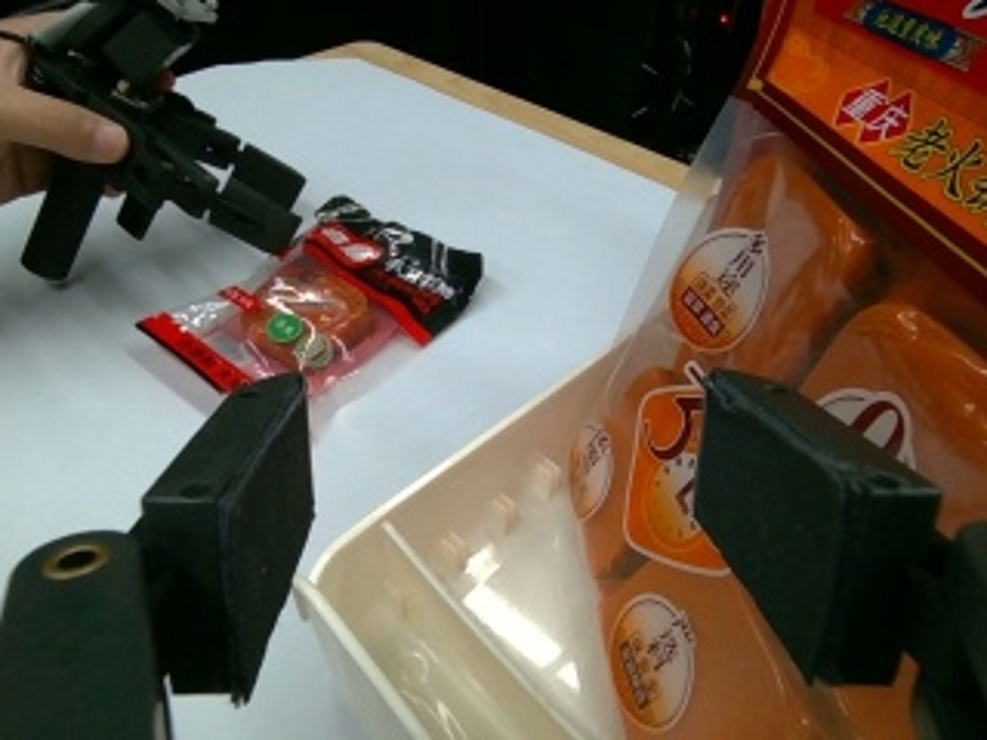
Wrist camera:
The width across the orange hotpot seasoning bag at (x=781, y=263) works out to 5.5 cm.
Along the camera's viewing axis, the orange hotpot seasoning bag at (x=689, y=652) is 17.1 cm out.
